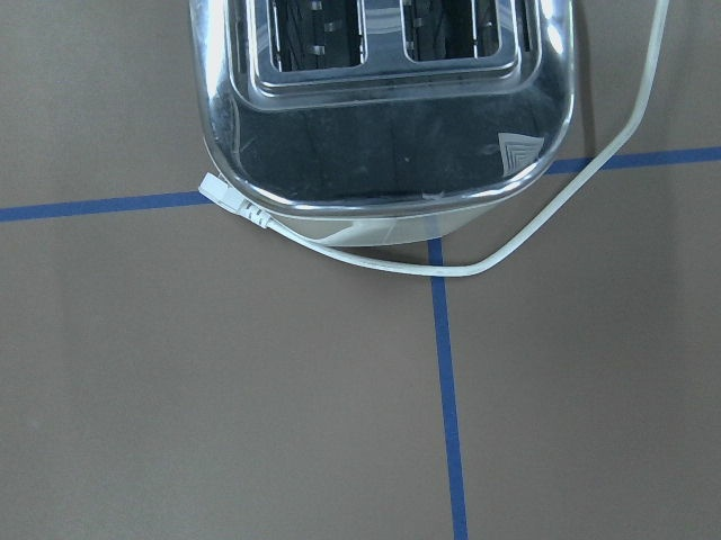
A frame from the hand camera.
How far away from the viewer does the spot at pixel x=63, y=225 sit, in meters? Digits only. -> 0.396
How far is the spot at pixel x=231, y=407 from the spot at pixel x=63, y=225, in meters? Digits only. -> 0.188
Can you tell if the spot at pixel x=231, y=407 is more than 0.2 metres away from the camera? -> Yes
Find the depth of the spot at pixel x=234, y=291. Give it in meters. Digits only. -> 0.391
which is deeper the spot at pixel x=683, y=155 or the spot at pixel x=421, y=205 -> spot at pixel x=683, y=155
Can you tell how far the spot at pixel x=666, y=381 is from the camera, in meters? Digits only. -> 0.383
